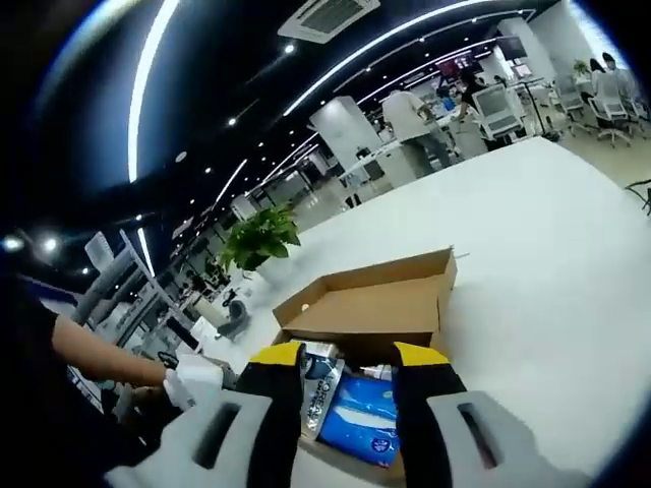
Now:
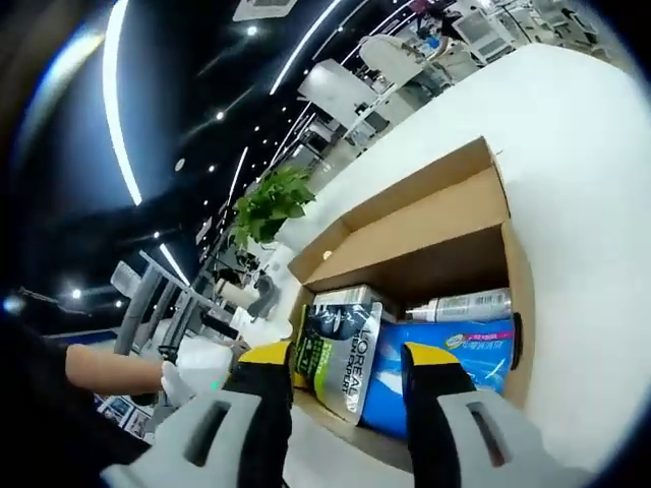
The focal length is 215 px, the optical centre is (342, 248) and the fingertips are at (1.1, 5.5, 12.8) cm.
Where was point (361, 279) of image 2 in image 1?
[330, 338]
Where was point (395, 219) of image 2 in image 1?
[365, 294]
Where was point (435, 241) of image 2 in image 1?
[387, 330]
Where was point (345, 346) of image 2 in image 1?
[313, 384]
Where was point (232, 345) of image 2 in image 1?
[221, 365]
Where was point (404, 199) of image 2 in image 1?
[375, 279]
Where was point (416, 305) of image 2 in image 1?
[368, 365]
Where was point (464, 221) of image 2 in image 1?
[412, 320]
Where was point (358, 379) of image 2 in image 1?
[320, 409]
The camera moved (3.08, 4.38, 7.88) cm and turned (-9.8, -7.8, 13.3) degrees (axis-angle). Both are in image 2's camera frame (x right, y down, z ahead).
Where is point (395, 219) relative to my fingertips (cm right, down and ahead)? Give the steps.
Same point in image 1: (365, 294)
Lens distortion: too large to triangulate
Depth by eye ~ 29.3 cm
Right of the camera ~ 7.4 cm
Down from the camera ~ -4.1 cm
From the fingertips = (right, down, depth) - fingertips = (7.4, -4.1, 29.3) - (1.1, 5.5, 12.8) = (6.3, -9.6, 16.5) cm
Would the fingertips close on that exact spot? no
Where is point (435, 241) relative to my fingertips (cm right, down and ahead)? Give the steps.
Same point in image 1: (387, 330)
Lens distortion: too large to triangulate
Depth by eye ~ 15.1 cm
Right of the camera ~ 7.0 cm
Down from the camera ~ -0.5 cm
From the fingertips = (right, down, depth) - fingertips = (7.0, -0.5, 15.1) - (1.1, 5.5, 12.8) = (5.9, -6.0, 2.3) cm
Would the fingertips close on that exact spot? no
